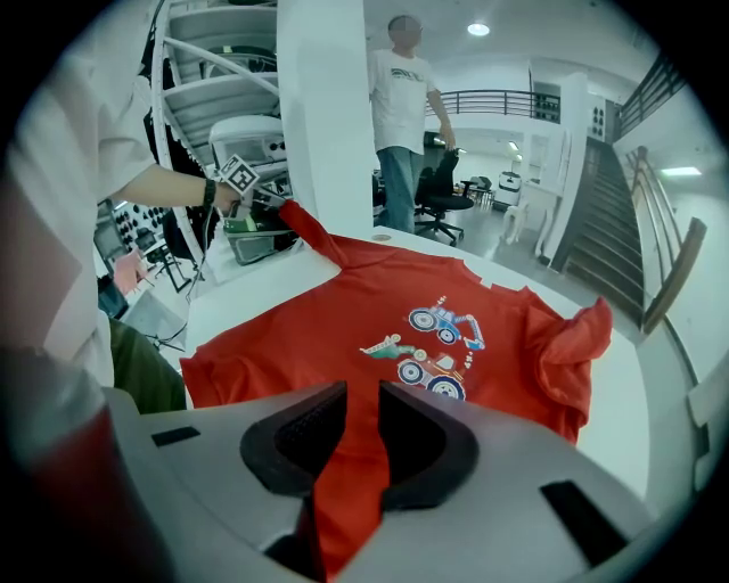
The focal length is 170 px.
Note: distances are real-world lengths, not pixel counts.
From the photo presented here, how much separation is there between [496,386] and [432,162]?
85.11 inches

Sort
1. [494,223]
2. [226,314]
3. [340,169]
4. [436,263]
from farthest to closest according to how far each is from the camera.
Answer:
[494,223] → [340,169] → [436,263] → [226,314]

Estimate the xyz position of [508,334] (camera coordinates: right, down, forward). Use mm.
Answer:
(199, 50, 193)

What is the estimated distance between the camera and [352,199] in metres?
0.592

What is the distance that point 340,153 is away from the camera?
1.543 feet

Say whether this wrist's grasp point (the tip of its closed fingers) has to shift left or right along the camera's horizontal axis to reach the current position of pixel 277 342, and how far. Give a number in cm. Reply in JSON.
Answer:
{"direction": "left", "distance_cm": 10.1}

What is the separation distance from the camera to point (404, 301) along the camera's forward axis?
25.8 cm

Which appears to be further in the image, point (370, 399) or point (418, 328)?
point (418, 328)

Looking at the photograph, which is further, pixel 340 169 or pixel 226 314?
pixel 340 169

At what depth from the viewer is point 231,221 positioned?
0.636 metres

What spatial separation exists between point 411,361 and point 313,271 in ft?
0.883

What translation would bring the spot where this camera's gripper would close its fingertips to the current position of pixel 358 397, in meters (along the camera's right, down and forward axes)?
(0.002, 0.039, 0.039)

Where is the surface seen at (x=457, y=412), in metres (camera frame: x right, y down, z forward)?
(0.041, 0.051, 0.062)

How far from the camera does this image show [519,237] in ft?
6.191

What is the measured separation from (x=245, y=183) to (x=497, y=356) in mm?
592

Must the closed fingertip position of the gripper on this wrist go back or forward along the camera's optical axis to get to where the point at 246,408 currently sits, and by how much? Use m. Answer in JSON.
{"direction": "back", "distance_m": 0.046}

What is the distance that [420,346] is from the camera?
194 mm

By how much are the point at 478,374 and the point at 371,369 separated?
11.9 centimetres

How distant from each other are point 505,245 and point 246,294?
251.1 cm

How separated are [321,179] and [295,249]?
0.397 metres

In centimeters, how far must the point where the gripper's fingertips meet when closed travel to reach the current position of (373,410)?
5.6

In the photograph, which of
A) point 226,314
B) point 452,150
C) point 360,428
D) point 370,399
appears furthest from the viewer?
point 452,150

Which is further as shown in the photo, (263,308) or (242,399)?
(263,308)

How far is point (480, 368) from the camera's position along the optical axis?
0.537ft

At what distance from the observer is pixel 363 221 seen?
67.5cm

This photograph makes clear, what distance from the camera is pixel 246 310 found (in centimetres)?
26.6

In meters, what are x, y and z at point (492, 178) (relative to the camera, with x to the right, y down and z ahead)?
(3.651, -3.408, 3.615)
